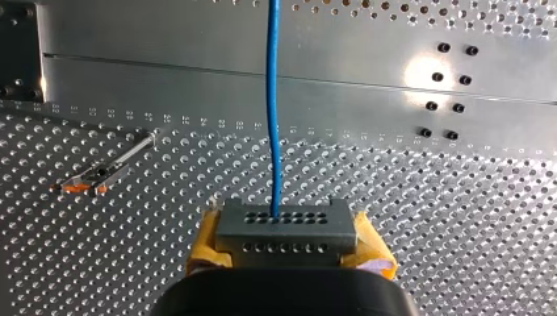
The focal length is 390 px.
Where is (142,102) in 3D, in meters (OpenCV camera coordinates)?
(-0.149, -0.072, 0.429)

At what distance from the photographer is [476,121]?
0.438m

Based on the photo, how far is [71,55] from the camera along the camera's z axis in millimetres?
416

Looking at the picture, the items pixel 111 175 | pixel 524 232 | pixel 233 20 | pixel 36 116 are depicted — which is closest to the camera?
pixel 111 175

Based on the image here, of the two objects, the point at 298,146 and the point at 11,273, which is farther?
the point at 11,273

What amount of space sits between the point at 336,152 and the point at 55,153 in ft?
1.036

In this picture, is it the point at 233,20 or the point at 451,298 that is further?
the point at 451,298

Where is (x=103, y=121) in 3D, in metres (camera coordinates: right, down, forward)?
(-0.194, -0.052, 0.435)

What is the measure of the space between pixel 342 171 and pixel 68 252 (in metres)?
0.343

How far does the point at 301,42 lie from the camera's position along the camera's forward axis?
16.19 inches

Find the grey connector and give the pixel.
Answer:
(285,231)

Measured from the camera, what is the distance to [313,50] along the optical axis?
1.358 feet

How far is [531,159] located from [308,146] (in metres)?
0.255

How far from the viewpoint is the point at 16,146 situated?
17.40 inches

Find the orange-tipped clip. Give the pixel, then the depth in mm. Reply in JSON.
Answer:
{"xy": [99, 174], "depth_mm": 322}

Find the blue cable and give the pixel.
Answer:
(272,98)

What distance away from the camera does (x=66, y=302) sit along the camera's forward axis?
504mm

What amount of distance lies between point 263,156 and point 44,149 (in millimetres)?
245

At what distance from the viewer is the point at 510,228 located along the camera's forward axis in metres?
0.480

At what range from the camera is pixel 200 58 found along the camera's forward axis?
415mm
